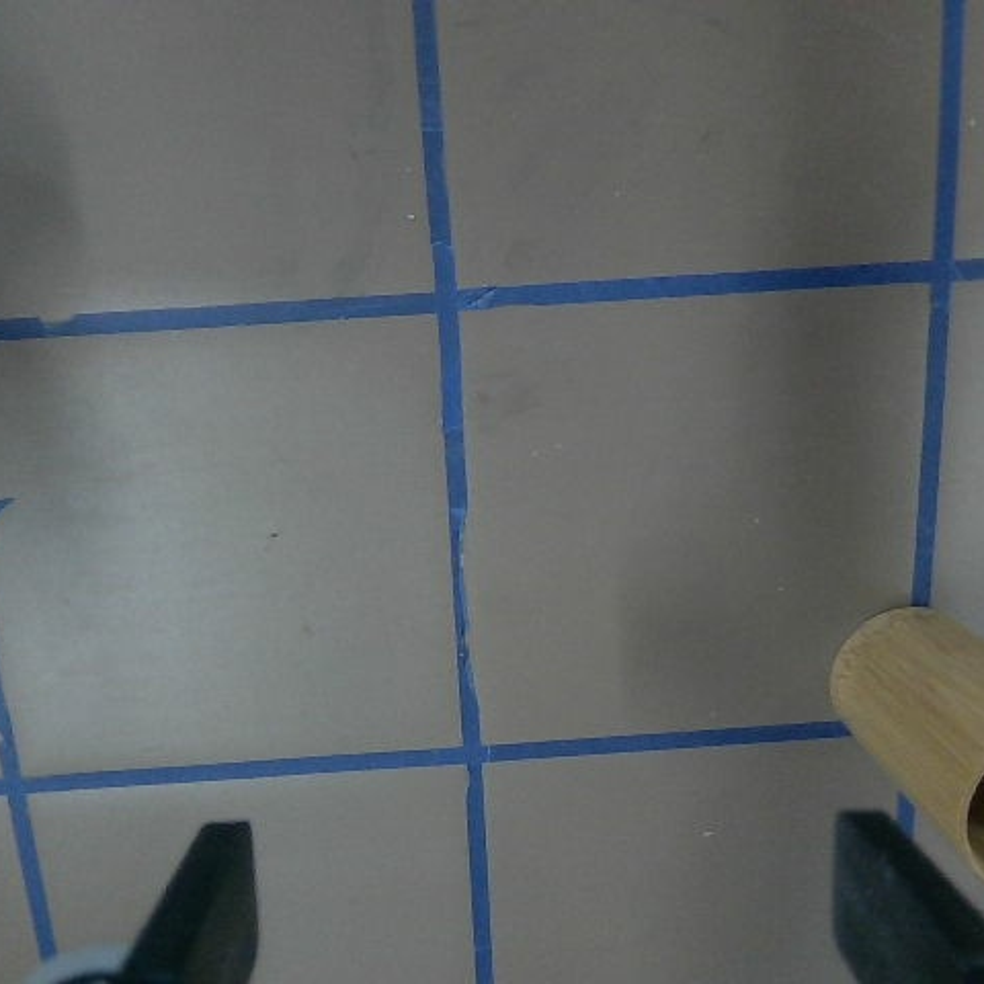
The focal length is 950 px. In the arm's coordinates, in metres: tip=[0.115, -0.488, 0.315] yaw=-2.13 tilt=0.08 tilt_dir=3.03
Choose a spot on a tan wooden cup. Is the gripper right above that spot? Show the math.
Tan wooden cup: pixel (976, 759)
Going straight down, the gripper lands at: (468, 489)
Gap right in the picture ≈ 0.198 m
Gap up in the picture ≈ -0.096 m
Picture right, in the arm's axes = (cos(yaw), sin(yaw)) = (cos(-2.13), sin(-2.13)) = (-0.531, -0.848)
Picture up, in the arm's axes = (-sin(yaw), cos(yaw)) = (0.848, -0.531)
Move = gap right × picture right + gap up × picture up = 0.198 × (-0.531, -0.848) + (-0.096) × (0.848, -0.531) = (-0.187, -0.117) m
Target = tip + move = (0.115, -0.488) + (-0.187, -0.117) = (-0.072, -0.605) m
Length of the move = √((-0.187)² + (-0.117)²) = 0.221 m
Lined up (within 0.02 m)? 0.221 ≥ 0.02, so no
